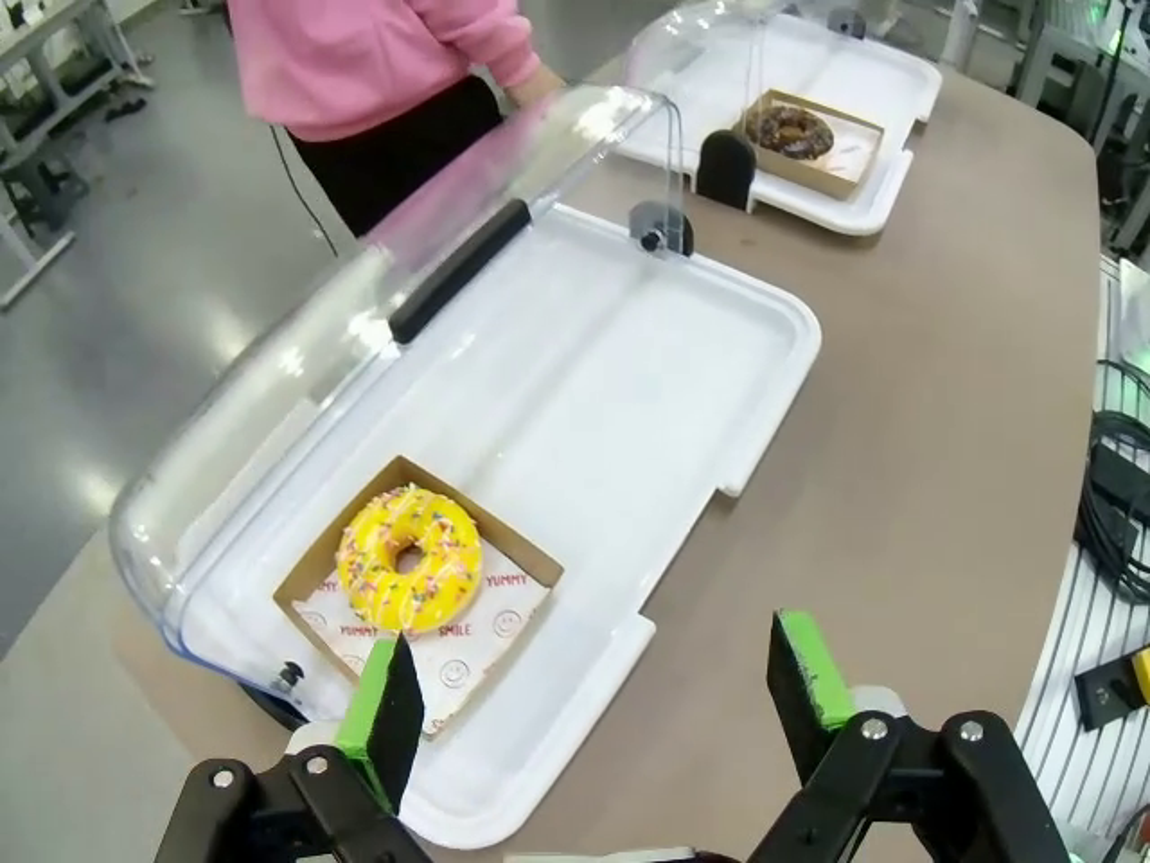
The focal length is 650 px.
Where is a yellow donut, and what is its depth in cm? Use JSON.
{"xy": [417, 601], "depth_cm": 37.4}
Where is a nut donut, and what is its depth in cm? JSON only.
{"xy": [787, 130], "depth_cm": 60.2}
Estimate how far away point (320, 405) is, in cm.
27.2
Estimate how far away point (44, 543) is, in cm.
145.2
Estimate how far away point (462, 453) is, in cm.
46.0
